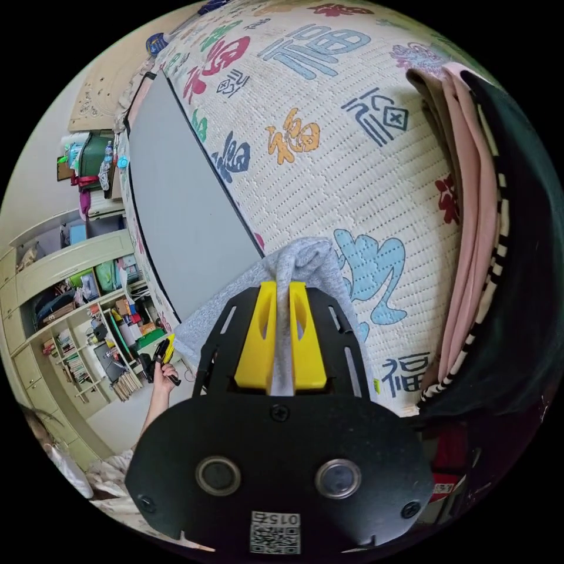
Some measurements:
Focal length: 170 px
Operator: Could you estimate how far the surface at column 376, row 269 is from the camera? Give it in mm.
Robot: 164 millimetres
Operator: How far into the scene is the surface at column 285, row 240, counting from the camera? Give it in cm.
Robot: 20.7 centimetres
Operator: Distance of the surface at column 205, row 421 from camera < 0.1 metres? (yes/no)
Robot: yes
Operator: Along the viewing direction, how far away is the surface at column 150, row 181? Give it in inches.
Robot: 13.2 inches
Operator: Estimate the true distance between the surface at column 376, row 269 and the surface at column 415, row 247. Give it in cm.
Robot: 4.9 centimetres
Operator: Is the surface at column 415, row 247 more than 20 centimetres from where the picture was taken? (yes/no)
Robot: no
